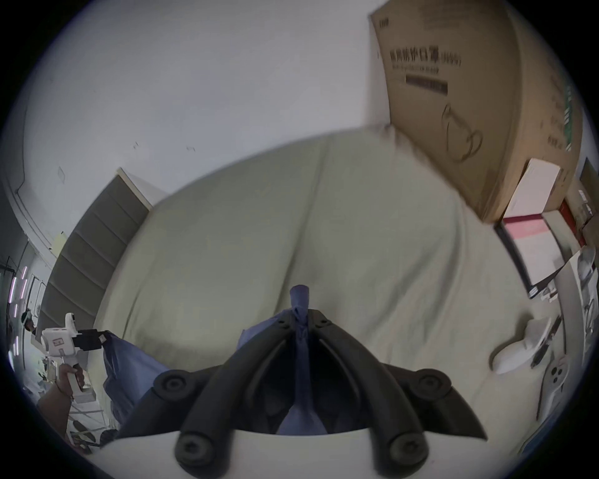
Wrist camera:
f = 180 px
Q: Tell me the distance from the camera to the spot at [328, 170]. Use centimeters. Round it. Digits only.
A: 45
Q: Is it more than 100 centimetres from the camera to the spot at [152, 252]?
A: Nope
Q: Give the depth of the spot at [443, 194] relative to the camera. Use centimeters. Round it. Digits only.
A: 29
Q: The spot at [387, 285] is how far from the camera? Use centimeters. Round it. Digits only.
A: 23
